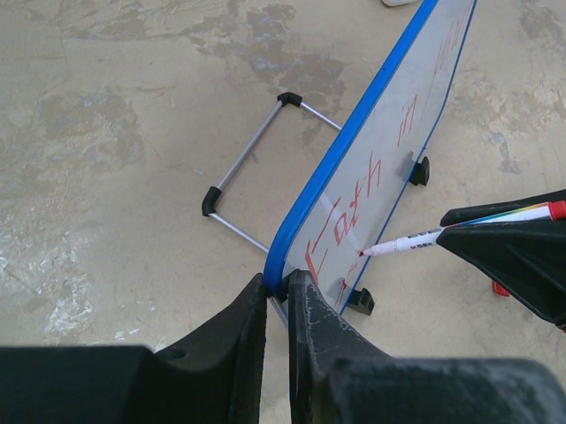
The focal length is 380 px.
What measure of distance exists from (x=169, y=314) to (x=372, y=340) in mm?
173

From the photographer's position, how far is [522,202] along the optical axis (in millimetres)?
210

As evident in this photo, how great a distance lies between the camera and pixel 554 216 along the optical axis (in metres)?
0.19

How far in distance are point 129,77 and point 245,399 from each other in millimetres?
354

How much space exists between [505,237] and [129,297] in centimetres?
26.4

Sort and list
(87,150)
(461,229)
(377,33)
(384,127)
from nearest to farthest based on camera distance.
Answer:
1. (384,127)
2. (461,229)
3. (87,150)
4. (377,33)

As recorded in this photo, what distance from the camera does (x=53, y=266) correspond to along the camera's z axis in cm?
29.4

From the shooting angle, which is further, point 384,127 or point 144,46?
point 144,46

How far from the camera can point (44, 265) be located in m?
0.29

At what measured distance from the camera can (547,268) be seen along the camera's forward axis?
191mm

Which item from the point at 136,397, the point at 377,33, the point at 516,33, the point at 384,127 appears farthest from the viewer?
the point at 516,33

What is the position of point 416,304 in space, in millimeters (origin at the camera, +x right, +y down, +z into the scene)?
(126, 87, 350)

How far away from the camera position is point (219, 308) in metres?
0.31

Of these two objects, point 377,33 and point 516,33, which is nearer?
point 377,33

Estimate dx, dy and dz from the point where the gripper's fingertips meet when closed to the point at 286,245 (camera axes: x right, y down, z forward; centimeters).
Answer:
(0.0, -1.5, -2.5)

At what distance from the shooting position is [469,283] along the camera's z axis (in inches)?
14.51

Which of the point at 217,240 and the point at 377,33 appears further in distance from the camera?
the point at 377,33

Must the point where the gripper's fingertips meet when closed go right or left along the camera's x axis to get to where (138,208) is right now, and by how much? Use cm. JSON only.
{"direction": "left", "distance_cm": 12.0}

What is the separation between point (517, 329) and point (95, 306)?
38.7 centimetres

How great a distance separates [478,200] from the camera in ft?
1.32

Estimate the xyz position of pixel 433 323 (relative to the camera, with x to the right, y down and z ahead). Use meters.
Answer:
(0.142, 0.105, 0.348)

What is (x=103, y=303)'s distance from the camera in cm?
29.3

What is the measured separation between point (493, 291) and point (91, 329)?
0.36 m

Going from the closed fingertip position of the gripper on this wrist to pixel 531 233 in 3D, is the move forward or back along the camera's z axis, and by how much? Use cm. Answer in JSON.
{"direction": "forward", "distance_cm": 3.9}

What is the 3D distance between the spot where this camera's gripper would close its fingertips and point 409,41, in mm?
113

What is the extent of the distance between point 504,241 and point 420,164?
18.2 centimetres

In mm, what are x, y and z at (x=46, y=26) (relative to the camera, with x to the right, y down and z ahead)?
(-211, -166, 351)
